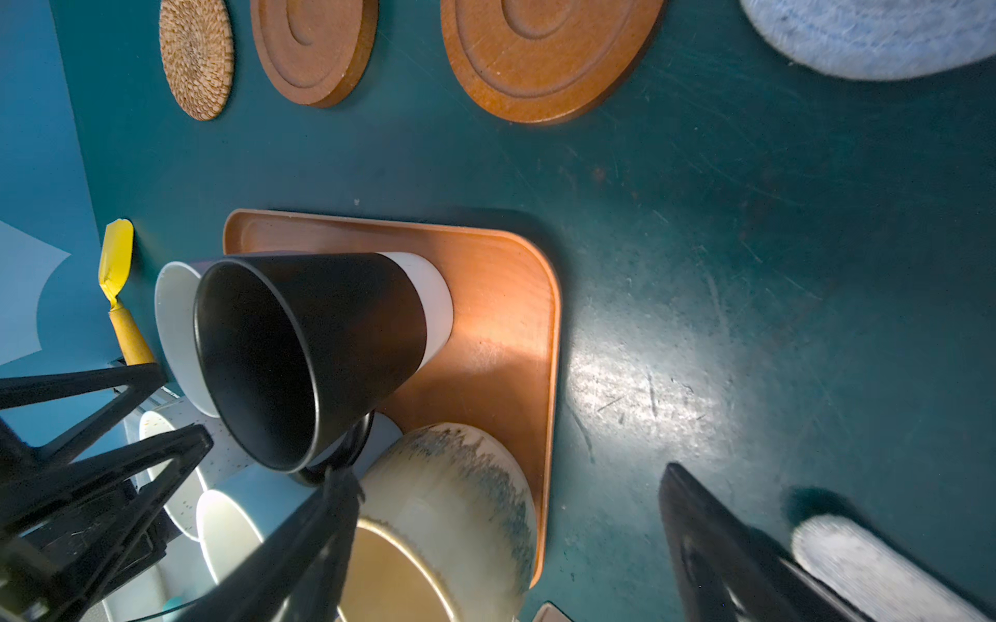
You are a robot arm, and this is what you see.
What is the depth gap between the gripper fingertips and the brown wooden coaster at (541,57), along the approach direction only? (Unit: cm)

13.1 cm

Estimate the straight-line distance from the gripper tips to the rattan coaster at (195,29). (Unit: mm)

400 mm

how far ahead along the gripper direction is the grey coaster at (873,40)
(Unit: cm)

7.6 cm

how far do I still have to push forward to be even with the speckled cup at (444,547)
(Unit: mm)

20 mm

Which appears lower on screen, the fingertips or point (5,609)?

point (5,609)

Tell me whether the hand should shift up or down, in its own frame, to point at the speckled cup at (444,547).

down

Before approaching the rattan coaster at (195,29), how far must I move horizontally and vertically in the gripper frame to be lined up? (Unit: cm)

left 24.6 cm, up 13.6 cm

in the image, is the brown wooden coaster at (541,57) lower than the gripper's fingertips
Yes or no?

no

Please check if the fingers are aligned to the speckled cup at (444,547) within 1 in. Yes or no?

no

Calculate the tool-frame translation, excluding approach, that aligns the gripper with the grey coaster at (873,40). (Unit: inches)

right 5.0 in, up 4.1 in

